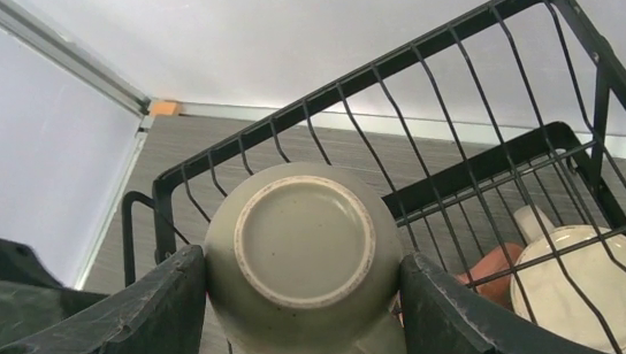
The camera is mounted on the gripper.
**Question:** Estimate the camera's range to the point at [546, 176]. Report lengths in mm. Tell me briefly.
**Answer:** Estimated at 450 mm.

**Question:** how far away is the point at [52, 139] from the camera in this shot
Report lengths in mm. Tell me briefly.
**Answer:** Somewhere near 719 mm.

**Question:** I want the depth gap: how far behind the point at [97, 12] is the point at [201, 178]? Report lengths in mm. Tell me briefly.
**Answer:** The gap is 89 mm.

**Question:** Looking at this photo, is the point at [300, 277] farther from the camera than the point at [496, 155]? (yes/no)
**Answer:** No

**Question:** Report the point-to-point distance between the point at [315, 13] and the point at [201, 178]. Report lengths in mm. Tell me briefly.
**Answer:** Best guess: 306 mm.

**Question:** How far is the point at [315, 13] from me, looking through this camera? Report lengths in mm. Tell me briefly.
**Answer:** Close to 446 mm.

